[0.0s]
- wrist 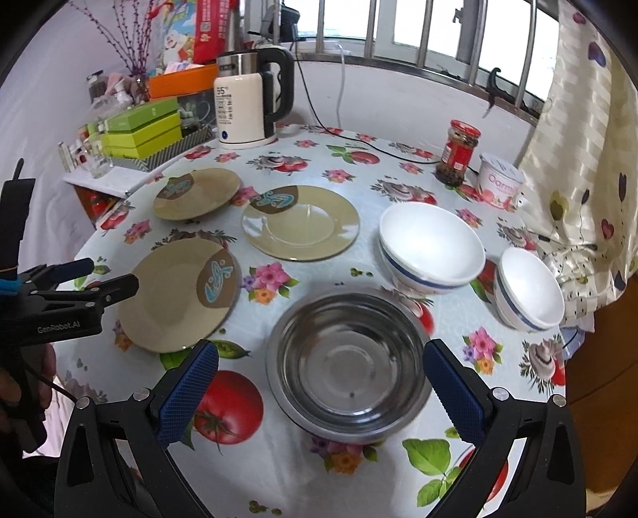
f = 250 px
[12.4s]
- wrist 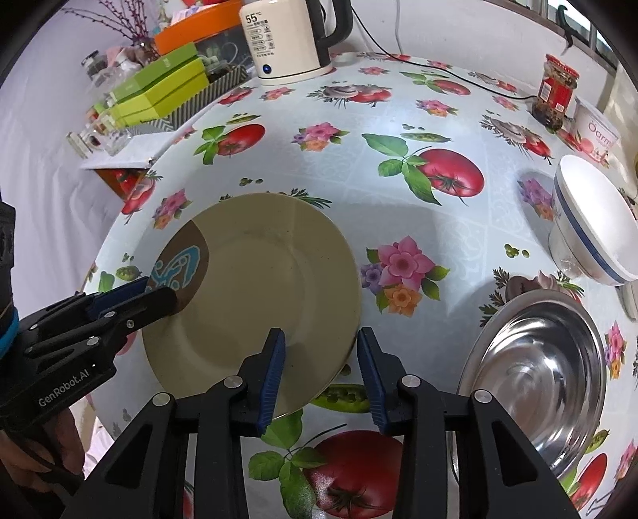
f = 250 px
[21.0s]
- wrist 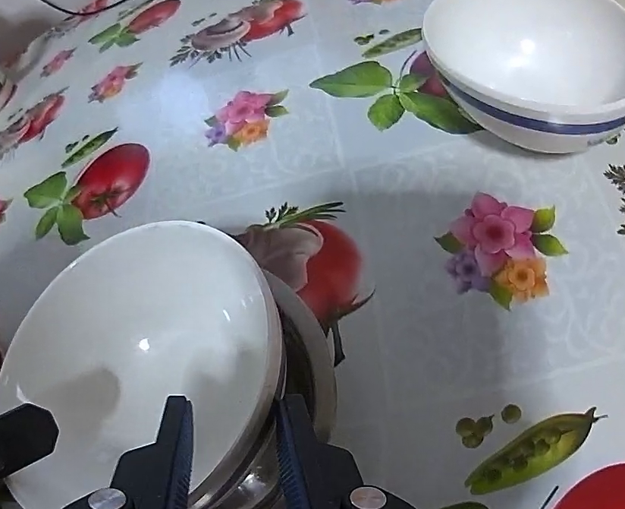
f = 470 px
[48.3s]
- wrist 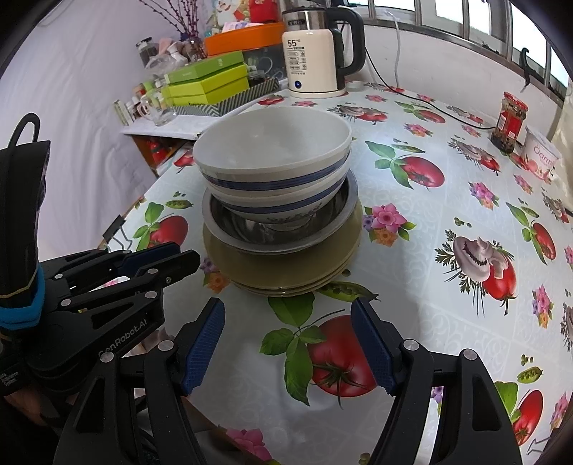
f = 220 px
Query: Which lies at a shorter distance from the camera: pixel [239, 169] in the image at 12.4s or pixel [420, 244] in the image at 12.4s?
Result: Pixel [420, 244] in the image at 12.4s.
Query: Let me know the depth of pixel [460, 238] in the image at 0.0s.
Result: 23.5 cm.
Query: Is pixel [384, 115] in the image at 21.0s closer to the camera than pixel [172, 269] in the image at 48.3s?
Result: Nope.
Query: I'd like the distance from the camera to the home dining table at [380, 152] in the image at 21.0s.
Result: 24.3 cm.
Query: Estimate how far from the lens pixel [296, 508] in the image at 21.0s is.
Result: 8.0 cm.
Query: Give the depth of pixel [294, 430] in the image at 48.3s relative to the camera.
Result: 12.1 cm.
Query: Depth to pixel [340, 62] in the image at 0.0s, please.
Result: 48.5 cm.
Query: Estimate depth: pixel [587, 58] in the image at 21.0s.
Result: 19.8 cm.
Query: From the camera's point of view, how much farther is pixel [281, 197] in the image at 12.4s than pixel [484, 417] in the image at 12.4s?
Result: 10.5 cm.
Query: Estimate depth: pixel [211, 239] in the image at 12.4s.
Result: 16.2 cm.
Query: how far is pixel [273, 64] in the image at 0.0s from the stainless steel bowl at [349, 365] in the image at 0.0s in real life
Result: 58.3 cm.
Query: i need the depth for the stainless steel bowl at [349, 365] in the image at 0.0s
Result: 20.5 cm.
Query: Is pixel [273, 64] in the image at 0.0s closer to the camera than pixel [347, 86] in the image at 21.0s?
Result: Nope.
